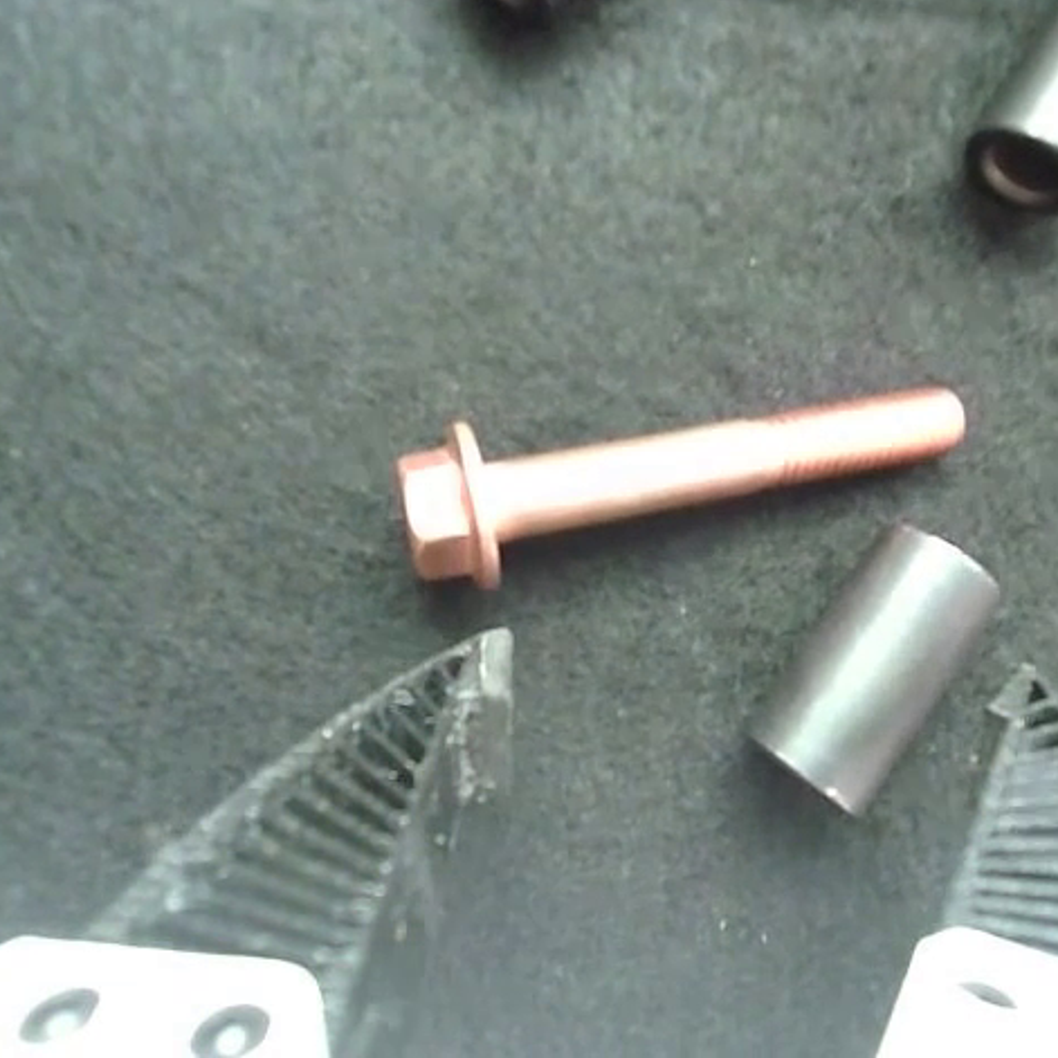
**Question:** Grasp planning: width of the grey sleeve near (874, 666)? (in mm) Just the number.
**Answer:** 19

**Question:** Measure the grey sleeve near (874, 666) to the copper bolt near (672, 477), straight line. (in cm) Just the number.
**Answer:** 3.9

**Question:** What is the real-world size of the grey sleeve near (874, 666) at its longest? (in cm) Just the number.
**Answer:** 3.9

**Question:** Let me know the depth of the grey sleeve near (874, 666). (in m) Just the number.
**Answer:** 0.137

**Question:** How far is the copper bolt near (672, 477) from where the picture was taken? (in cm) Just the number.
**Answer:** 14.7

